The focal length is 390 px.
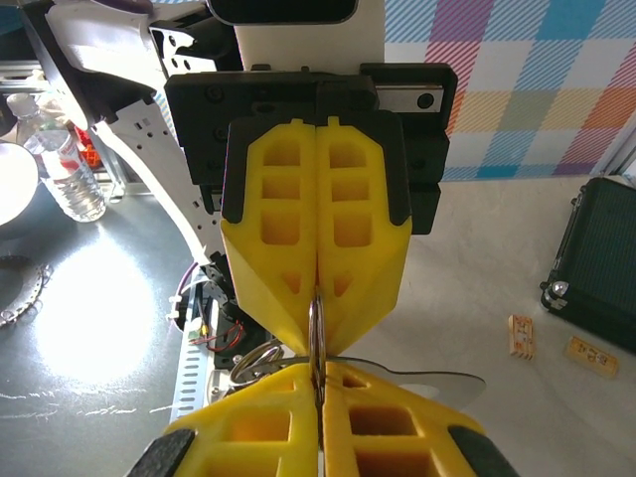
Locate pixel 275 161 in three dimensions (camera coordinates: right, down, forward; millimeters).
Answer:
(-11, -23, 116)

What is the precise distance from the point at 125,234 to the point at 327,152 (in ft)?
2.180

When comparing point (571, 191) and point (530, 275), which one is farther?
point (571, 191)

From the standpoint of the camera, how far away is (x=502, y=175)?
2.816ft

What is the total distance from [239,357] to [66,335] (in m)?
0.263

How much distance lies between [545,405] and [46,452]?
62.5cm

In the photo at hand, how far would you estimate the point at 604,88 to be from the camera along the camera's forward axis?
704mm

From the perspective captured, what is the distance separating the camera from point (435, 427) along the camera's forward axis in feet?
0.206

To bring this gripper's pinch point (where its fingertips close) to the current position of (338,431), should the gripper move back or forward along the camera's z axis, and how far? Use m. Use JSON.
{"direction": "back", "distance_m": 0.030}

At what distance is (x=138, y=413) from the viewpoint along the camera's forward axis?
49.6 centimetres

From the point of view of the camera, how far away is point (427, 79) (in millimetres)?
140

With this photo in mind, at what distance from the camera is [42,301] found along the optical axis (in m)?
0.597

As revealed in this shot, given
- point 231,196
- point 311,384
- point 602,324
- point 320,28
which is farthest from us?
point 602,324

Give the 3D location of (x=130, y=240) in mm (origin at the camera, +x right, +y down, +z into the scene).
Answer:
(-317, 2, 675)

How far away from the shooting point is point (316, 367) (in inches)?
3.38

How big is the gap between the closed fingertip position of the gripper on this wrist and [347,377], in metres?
0.013

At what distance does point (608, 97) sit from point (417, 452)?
0.901 meters

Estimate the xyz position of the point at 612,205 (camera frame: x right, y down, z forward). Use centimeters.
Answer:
(50.0, -5.8, 64.6)

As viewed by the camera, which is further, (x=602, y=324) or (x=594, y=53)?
(x=594, y=53)

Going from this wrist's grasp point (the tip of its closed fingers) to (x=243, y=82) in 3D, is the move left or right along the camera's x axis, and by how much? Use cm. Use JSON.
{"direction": "left", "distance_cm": 2.4}

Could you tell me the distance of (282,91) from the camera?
13.0cm

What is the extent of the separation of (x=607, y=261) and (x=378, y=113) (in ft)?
2.024

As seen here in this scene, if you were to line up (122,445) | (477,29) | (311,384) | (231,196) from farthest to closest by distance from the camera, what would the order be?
(477,29) > (122,445) > (231,196) > (311,384)

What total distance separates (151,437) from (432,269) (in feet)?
1.545

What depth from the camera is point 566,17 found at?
1.965 ft

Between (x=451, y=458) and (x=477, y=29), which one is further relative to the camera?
(x=477, y=29)

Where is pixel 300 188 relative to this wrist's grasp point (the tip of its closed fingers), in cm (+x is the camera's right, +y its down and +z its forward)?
(-0.5, -4.9, 1.4)
